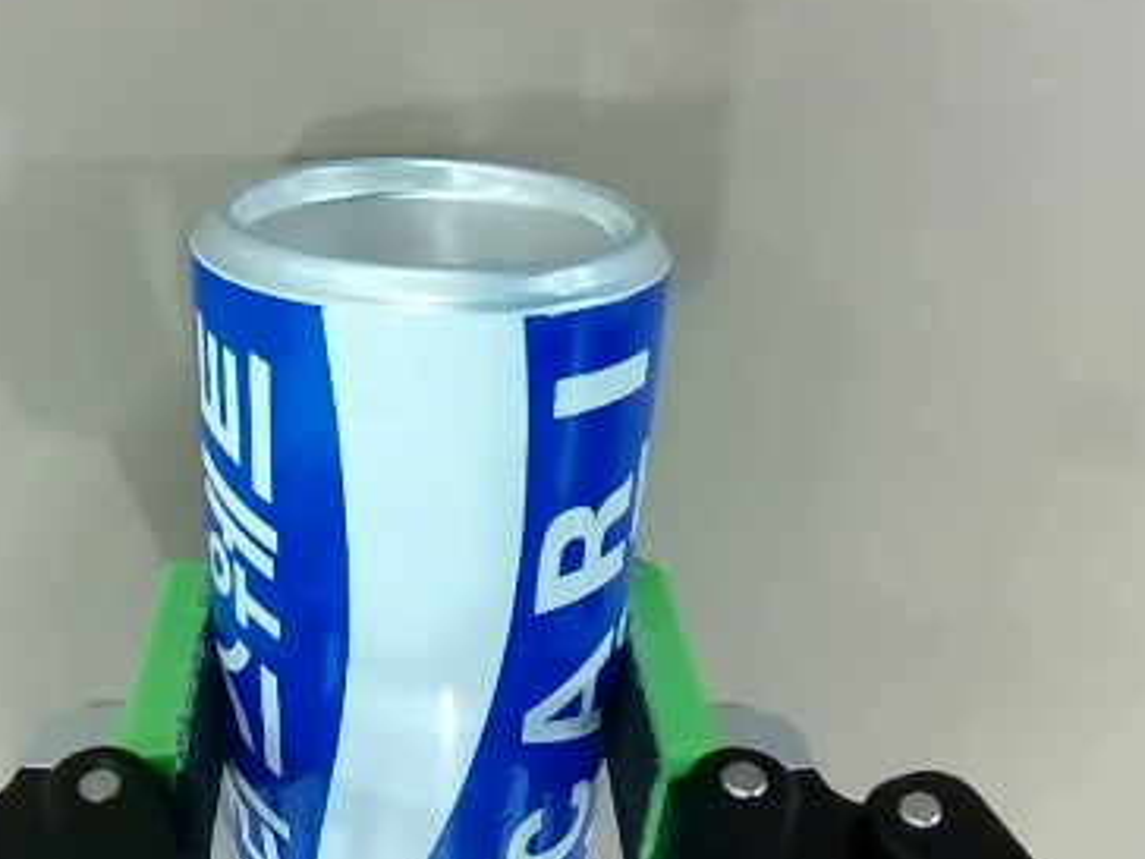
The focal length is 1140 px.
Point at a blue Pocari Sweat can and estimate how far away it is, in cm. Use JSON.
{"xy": [423, 331], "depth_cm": 9.9}
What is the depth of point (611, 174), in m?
0.15
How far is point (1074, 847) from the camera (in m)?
0.23
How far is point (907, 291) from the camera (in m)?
0.16
